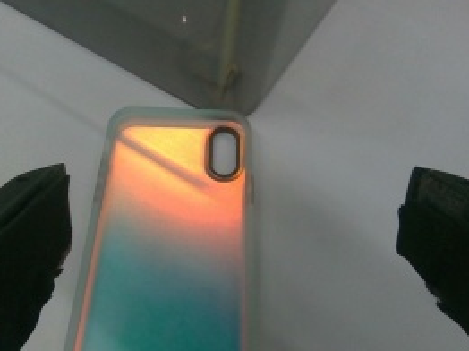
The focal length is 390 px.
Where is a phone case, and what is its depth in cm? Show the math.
Position in the image: (169, 253)
Opposite edges: (87, 241), (247, 252)
Apparent size = √((247 − 87)² + (252 − 241)²) = 160 px
True size ≈ 7.4 cm
Depth = focal length × true size / apparent size = 390 × 7.4 / 160 = 18.0 cm
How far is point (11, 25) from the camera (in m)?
0.24
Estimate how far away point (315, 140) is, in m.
0.21
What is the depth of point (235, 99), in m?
0.20
